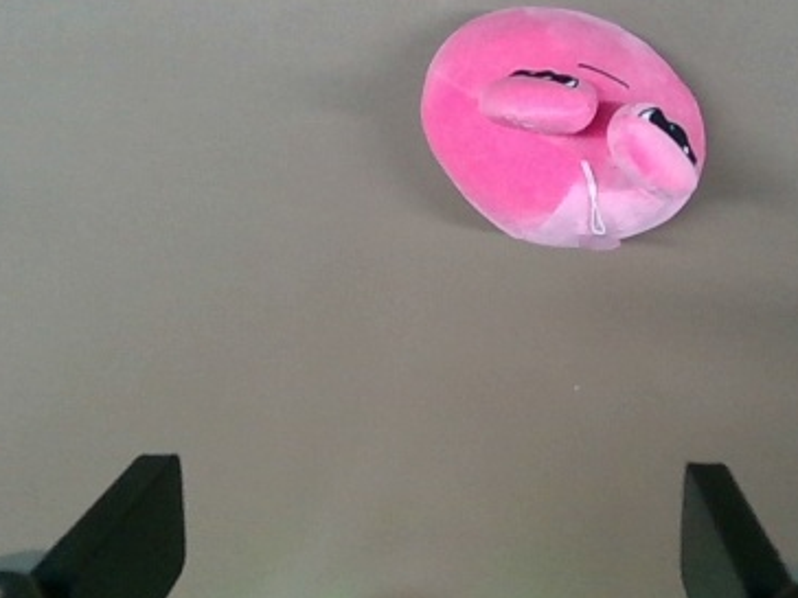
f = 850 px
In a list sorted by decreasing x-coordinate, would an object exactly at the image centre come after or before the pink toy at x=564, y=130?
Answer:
After.
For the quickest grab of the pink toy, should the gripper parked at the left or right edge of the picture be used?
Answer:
Right.
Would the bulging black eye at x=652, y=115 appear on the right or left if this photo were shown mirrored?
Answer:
Left.
